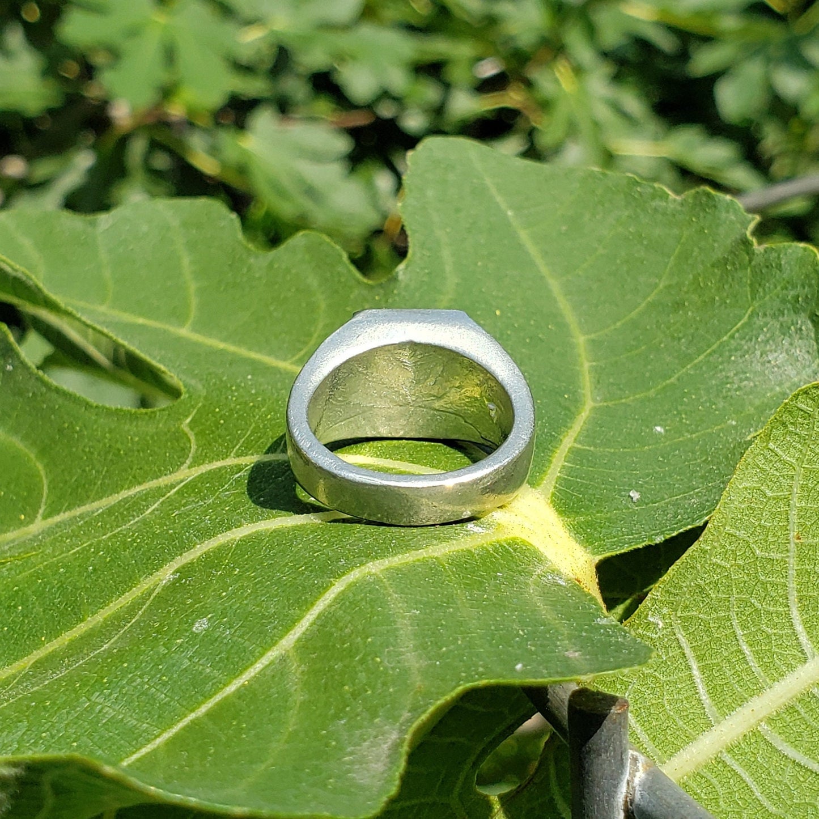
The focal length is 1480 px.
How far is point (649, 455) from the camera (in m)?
0.145
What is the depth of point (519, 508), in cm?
13.9
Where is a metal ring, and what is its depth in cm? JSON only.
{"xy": [412, 405], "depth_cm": 15.3}
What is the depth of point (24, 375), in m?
0.155
